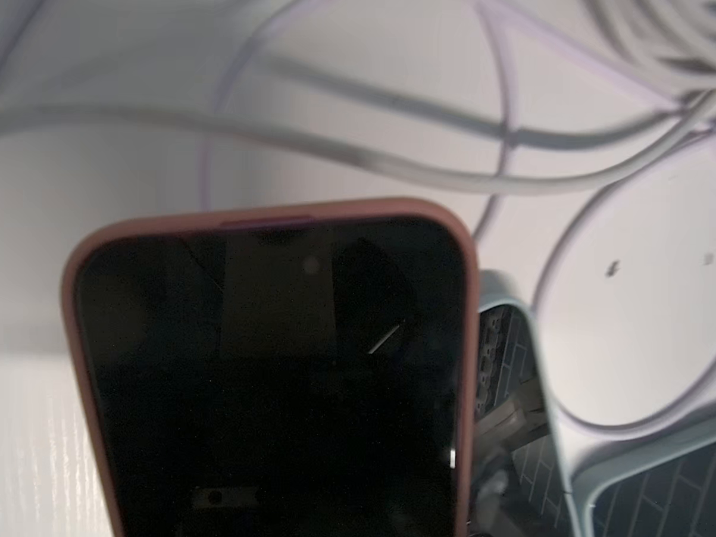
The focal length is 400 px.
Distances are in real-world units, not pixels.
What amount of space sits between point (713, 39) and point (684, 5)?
16 mm

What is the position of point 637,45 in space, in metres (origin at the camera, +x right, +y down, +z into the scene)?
(0.093, -0.070, 0.165)

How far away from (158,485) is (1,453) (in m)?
0.105

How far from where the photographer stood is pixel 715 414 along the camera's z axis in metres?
0.200

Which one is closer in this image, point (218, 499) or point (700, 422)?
point (218, 499)

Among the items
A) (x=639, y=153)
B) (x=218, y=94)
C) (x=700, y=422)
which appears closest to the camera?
(x=218, y=94)

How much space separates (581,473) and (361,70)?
0.182 m

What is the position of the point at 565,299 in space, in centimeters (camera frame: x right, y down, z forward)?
(7.9, 1.3, 17.2)

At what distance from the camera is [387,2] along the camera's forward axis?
14.0 cm

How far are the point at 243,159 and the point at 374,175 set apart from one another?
0.045 metres

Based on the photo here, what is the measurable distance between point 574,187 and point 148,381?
0.159 m

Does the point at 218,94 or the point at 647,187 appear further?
the point at 647,187

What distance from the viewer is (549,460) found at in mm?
168

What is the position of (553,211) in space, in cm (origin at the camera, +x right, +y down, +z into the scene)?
(7.0, -1.8, 16.5)

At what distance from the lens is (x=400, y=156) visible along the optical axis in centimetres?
14.7

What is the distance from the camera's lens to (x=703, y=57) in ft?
0.560

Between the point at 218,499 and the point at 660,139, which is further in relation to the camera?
the point at 660,139

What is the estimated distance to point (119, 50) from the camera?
11.9 centimetres

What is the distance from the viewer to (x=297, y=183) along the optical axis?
13.8 cm

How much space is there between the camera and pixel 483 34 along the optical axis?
150mm

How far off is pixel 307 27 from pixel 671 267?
164 millimetres

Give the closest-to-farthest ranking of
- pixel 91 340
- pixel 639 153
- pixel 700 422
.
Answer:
pixel 91 340 < pixel 639 153 < pixel 700 422

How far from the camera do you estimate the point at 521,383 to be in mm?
161
